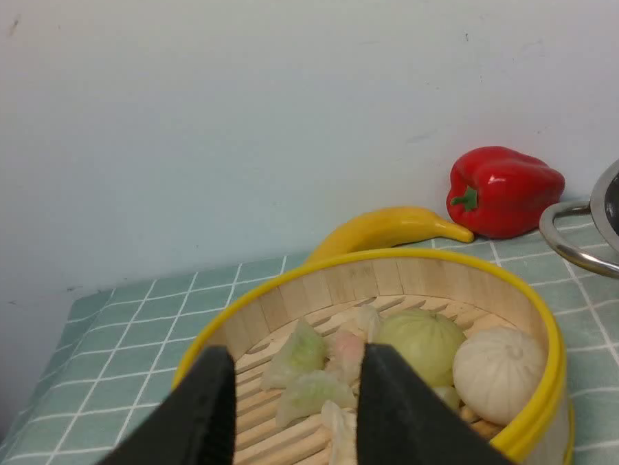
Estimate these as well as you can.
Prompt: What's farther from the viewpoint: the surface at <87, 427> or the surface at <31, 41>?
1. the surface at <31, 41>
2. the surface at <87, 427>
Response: 1

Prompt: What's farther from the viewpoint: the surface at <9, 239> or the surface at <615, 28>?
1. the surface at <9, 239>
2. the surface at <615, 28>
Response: 1

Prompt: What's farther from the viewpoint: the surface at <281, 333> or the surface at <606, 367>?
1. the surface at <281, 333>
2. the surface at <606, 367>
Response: 1

